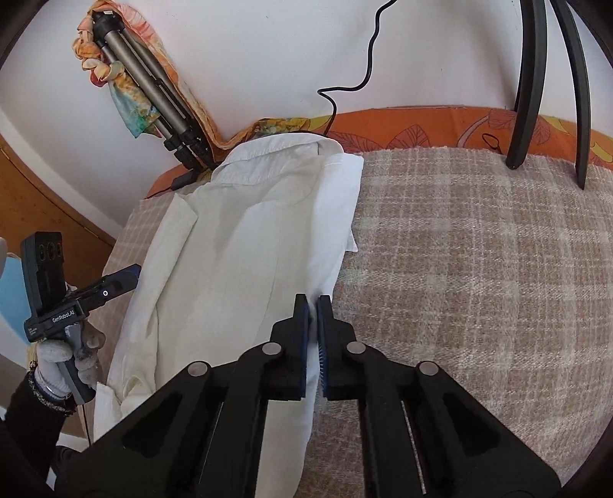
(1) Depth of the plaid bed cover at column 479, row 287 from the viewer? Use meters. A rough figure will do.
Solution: 0.10 meters
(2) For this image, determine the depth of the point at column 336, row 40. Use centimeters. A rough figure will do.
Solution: 16 centimeters
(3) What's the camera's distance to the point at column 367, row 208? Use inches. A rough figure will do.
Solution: 6 inches
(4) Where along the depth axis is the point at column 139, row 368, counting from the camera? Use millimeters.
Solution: 150 millimeters
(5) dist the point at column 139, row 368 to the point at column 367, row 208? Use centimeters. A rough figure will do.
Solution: 23 centimeters
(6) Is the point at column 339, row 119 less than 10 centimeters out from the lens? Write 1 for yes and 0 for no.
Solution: 0
